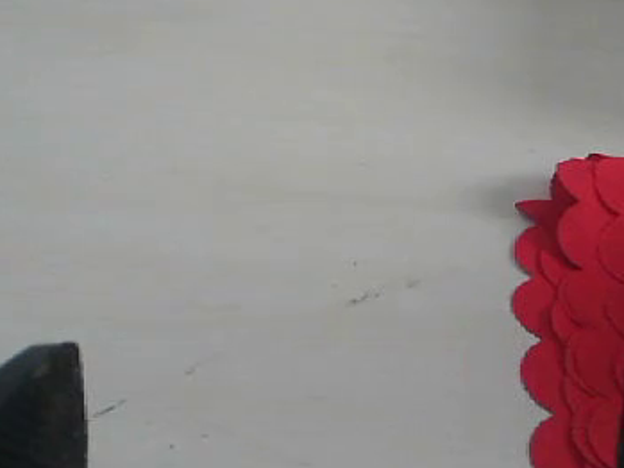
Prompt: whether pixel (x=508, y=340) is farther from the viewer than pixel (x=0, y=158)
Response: No.

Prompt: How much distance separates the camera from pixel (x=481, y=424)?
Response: 0.302m.

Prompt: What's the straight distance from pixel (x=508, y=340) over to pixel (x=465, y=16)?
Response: 0.286m.

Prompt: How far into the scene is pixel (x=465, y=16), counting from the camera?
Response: 0.554m.

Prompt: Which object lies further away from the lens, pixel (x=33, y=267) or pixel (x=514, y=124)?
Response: Pixel (x=514, y=124).

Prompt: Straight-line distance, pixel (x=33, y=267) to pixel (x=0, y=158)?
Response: 0.085m.

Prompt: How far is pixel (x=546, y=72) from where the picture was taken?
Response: 0.499m.

